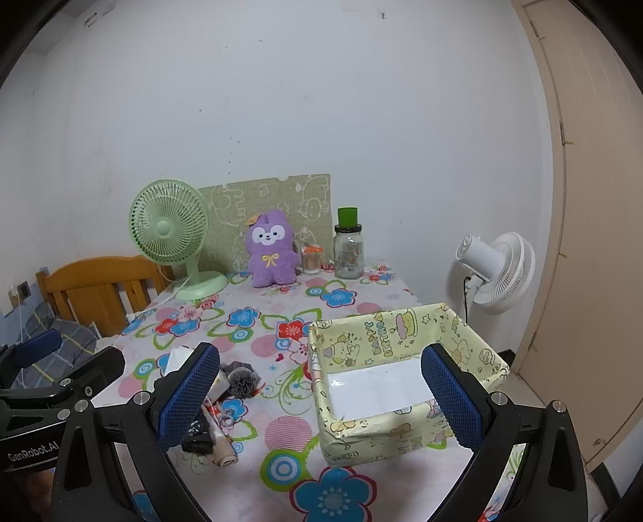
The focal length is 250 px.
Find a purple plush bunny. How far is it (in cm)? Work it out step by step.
Pixel: (273, 262)
Edge pixels: (247, 250), (292, 245)
Size in the image = sqrt((292 - 247)**2 + (250 - 245)**2) = 45 px
Actual size ~ 12.5 cm
Distance from the camera = focal length * actual size / size in the image = 250 * 12.5 / 45 = 69.4 cm
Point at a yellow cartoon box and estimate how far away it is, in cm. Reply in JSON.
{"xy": [382, 337], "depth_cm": 31.6}
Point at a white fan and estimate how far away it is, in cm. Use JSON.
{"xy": [501, 267], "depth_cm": 62.4}
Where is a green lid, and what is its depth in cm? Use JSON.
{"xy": [347, 214], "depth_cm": 60.6}
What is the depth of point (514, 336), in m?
1.023
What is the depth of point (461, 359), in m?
0.260
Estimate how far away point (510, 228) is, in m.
0.792
